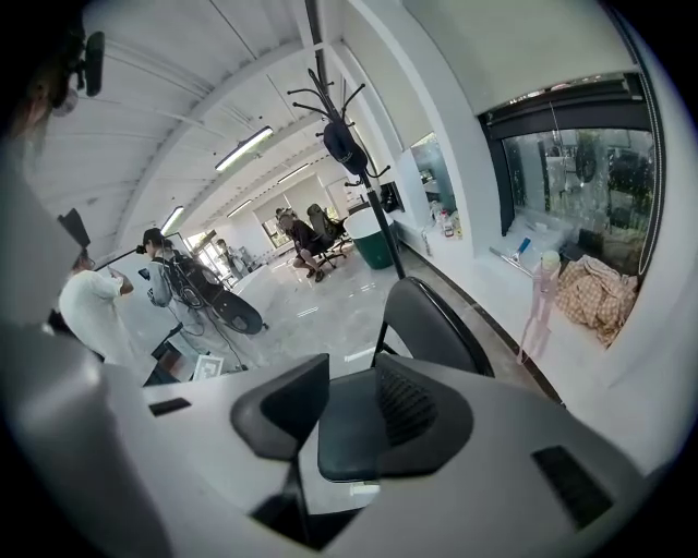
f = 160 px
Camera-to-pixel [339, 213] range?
4.51 meters
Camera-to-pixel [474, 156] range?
0.57 meters
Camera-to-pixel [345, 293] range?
2.04 meters
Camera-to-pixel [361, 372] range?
0.63 meters
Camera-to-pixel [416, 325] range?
0.33 meters
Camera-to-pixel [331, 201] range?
4.34 meters
